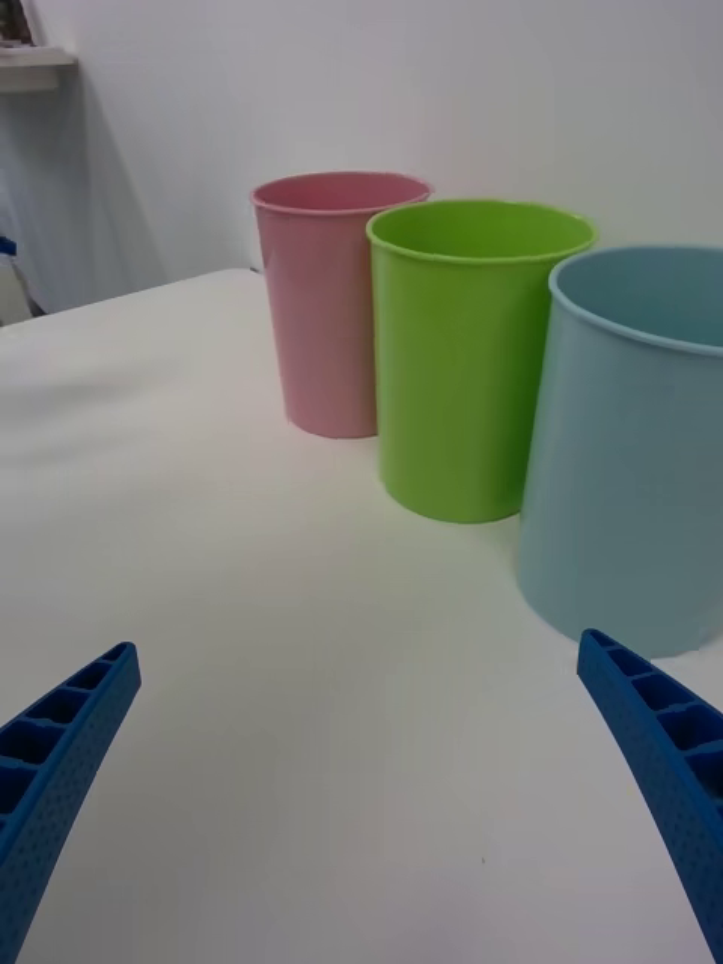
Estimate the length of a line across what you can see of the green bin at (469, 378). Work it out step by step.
Actual size ≈ 27.0 cm
Opposite edges: (480, 201), (480, 523)
Size in the image = 523 - 201 = 322 px
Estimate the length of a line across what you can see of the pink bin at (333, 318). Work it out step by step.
Actual size ≈ 25.4 cm
Opposite edges: (289, 419), (346, 171)
Size in the image = √((346 - 289)² + (419 - 171)²) = 254 px
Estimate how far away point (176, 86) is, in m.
0.972
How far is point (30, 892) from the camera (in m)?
0.087
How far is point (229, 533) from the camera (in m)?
0.494
